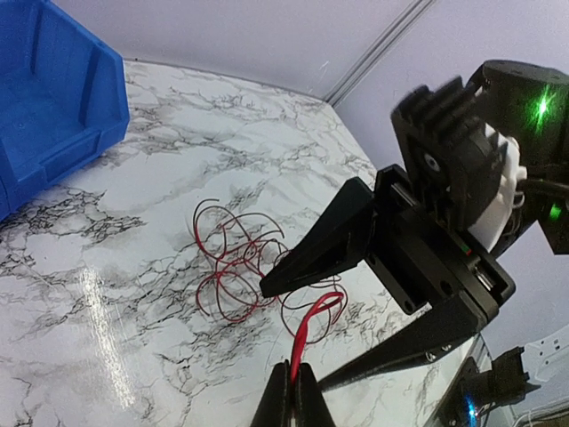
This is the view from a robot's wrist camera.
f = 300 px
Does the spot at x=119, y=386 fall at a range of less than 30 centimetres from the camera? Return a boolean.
True
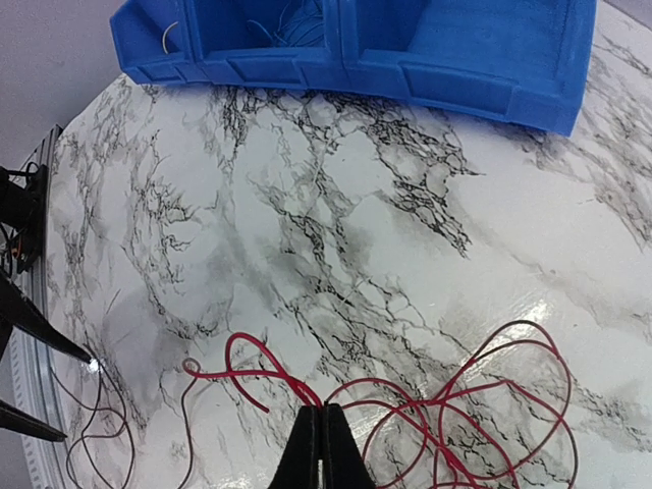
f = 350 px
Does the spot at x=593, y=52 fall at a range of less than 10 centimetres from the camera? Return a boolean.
False
